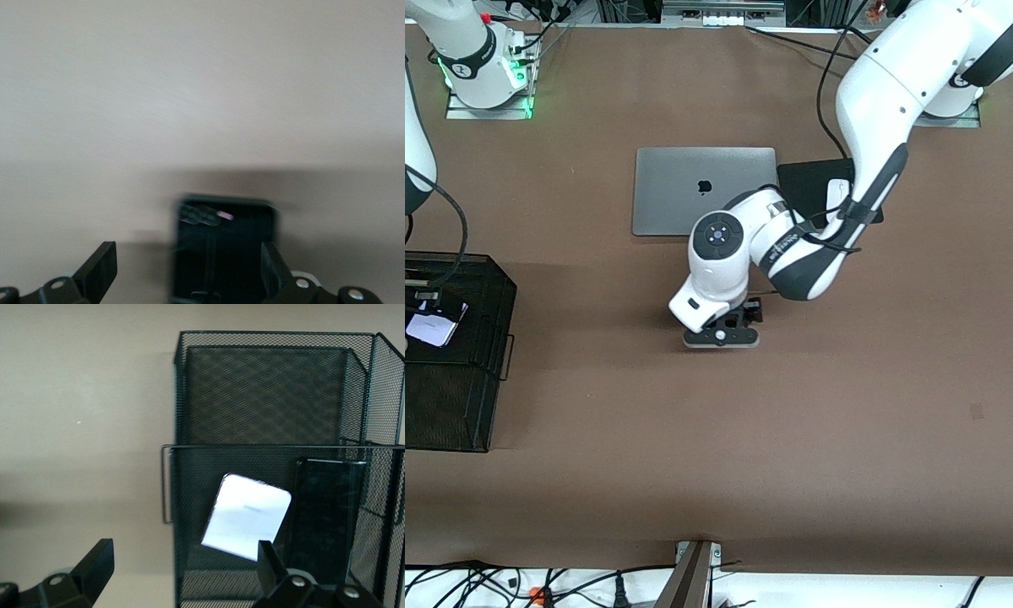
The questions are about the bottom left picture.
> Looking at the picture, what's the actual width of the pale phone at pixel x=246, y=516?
Around 3.0 in across.
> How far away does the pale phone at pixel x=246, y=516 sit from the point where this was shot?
It's roughly 10.5 in from the lens.
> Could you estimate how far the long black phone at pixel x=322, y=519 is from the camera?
Approximately 10.5 in.
